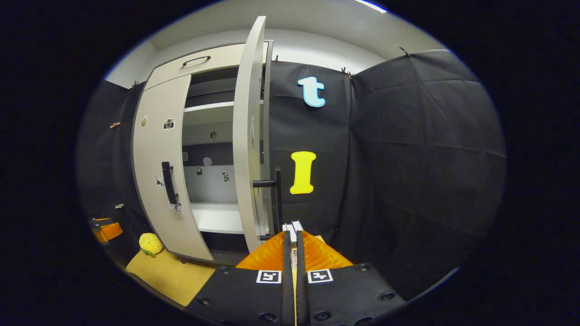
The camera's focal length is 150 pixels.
Camera-to-point at (290, 170) range? Roughly is fine.
0.76m
Range to the point at (398, 141)? Roughly is fine.
0.51m
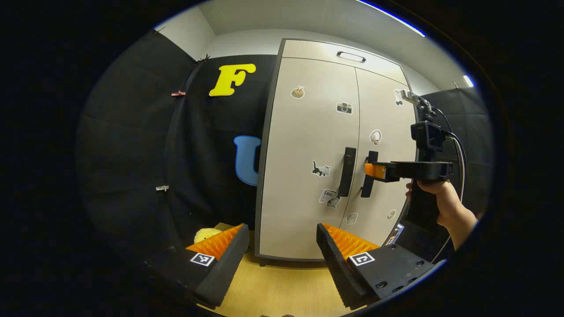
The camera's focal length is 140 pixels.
Camera-to-point at (391, 224) range? Roughly is fine.
0.35m
Range to the point at (380, 237)? Roughly is fine.
0.35m
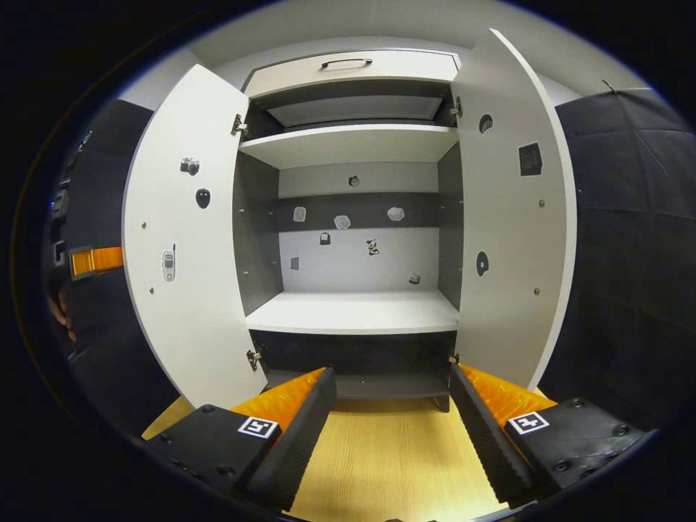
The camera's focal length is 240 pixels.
Camera-to-point at (404, 278) range? Roughly is fine.
0.59m
Range to the point at (301, 136)? Roughly is fine.
0.38m
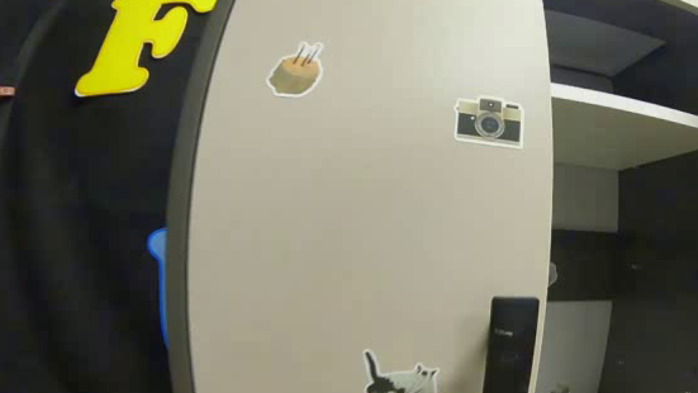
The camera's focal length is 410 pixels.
Camera-to-point at (194, 214) range? Roughly is fine.
0.27m
Range to the point at (212, 289)? Roughly is fine.
0.26m
